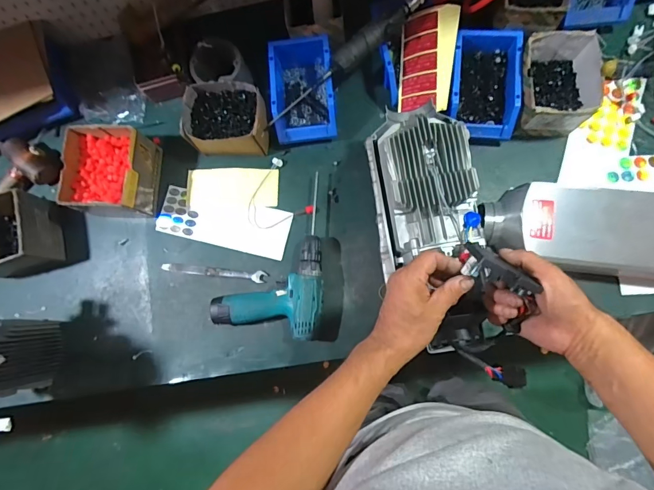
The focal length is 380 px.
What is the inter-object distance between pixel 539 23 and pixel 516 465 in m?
0.722

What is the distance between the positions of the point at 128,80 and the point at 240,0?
11.53 inches

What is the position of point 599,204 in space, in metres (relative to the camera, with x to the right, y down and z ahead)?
(0.437, -0.065, 0.613)

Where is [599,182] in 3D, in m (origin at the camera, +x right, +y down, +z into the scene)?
(0.495, -0.113, 0.696)

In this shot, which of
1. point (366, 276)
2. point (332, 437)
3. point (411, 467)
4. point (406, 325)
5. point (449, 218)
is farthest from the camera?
point (366, 276)

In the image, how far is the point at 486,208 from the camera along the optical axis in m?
0.681

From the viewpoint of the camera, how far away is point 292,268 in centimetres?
72.9

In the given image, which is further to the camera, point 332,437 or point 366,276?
point 366,276

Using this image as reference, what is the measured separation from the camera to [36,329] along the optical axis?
697 millimetres

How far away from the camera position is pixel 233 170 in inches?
30.19

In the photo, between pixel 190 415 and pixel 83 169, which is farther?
pixel 190 415

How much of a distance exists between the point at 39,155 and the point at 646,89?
118.6 centimetres

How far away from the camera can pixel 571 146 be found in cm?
71.4

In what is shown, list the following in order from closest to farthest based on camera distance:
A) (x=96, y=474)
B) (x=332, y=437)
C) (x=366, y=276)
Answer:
(x=332, y=437) → (x=366, y=276) → (x=96, y=474)

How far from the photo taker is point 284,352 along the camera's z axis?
0.706 meters

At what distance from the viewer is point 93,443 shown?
1.384 m

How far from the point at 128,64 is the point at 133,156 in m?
0.256

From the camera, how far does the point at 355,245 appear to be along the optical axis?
724mm

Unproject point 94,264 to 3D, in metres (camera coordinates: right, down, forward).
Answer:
(-0.472, 0.040, 0.775)

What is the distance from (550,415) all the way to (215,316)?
1167mm

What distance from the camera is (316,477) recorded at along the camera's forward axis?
1.179 ft

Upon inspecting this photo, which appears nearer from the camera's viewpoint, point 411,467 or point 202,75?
point 411,467

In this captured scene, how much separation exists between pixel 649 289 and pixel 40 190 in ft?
3.828
